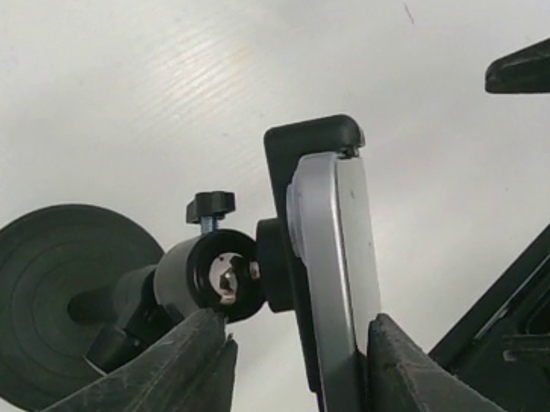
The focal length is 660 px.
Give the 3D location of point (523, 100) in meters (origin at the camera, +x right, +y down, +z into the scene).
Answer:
(0.216, -0.091, 0.563)

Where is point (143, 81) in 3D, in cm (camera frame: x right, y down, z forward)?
(-7.8, -7.4, 40.2)

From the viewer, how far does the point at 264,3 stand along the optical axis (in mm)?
452

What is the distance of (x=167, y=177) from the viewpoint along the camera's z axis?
39.8cm

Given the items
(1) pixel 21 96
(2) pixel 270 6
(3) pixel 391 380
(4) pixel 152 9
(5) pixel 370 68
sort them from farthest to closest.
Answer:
1. (5) pixel 370 68
2. (2) pixel 270 6
3. (4) pixel 152 9
4. (1) pixel 21 96
5. (3) pixel 391 380

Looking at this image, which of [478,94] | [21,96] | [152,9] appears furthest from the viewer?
[478,94]

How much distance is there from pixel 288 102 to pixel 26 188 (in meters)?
0.177

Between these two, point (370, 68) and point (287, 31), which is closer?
point (287, 31)

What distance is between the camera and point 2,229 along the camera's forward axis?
346 mm

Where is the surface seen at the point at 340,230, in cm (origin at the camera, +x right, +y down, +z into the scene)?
(1.3, 0.5, 12.9)

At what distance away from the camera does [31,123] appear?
36.7cm

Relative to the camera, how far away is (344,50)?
1.568ft

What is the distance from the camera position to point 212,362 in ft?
0.402

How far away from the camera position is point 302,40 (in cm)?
46.2

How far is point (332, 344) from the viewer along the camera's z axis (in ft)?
0.426

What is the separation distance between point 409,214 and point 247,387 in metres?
0.177

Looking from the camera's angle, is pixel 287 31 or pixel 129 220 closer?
pixel 129 220

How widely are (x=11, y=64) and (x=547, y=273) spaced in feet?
1.414

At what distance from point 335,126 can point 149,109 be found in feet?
0.827

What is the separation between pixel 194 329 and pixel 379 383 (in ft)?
0.124

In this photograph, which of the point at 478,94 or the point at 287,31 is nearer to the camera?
the point at 287,31

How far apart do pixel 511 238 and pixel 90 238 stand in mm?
340

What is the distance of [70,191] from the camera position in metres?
0.370
